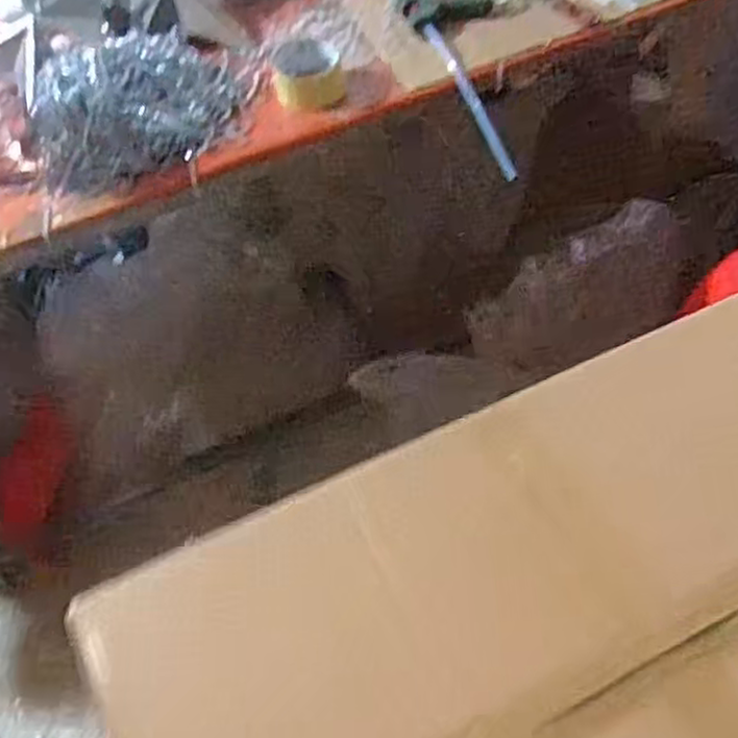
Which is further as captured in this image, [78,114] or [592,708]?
[78,114]

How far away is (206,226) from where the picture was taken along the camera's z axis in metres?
1.586

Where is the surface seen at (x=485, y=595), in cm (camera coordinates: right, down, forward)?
(9.9, 19.4, 64.9)

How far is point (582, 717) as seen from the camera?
597mm

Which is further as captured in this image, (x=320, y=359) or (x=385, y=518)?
(x=320, y=359)

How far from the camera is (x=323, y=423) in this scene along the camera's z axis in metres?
1.570

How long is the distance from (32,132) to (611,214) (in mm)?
1054

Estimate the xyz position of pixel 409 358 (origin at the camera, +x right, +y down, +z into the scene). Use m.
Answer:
(0.081, -0.022, 1.541)

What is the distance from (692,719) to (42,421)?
49.36 inches

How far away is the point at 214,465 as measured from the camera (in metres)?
1.528

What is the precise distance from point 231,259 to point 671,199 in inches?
34.93

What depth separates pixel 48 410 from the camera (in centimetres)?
147.8

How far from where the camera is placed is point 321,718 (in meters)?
0.609

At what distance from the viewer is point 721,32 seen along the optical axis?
52.73 inches

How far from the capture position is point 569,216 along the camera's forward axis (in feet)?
4.859

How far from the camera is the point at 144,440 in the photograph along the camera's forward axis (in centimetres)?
151.0

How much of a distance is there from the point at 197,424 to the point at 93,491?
236 mm

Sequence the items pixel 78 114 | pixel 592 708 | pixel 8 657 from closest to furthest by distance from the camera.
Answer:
pixel 592 708, pixel 78 114, pixel 8 657

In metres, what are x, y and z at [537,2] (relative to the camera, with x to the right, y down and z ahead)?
(0.218, -0.475, 0.985)

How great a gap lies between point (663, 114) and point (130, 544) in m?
1.320

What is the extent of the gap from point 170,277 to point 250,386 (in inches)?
10.90

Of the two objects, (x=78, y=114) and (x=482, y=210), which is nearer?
(x=78, y=114)

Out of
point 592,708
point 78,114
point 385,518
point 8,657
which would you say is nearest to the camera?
point 592,708
